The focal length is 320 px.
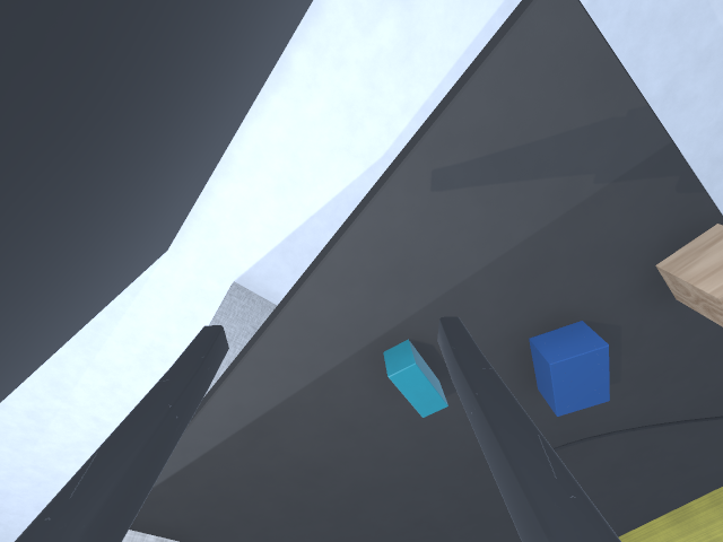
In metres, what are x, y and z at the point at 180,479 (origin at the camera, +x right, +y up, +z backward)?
(-0.240, -0.276, -0.426)

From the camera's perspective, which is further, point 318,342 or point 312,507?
point 312,507

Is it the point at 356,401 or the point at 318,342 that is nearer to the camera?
the point at 318,342

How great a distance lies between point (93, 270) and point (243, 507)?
1.423 ft

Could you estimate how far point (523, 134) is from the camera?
9.82 inches

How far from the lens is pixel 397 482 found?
1.531ft

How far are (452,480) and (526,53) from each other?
0.525 m

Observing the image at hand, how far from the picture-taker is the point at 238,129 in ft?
2.800

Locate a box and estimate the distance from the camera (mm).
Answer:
[572,368], 321 mm

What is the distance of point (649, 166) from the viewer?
26.9 centimetres

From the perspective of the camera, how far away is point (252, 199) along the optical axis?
944 millimetres

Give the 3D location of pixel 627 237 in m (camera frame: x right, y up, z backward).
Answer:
(0.248, 0.031, -0.300)

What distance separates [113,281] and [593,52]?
32.33 inches

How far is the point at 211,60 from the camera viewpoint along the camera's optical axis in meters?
0.435

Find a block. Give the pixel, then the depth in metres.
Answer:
(415, 378), 0.317 metres

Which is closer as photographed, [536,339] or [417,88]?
[536,339]

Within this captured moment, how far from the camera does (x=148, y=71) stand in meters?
0.317

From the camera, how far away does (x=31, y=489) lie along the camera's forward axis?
1.514 metres

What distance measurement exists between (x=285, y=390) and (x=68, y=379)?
1.362 meters
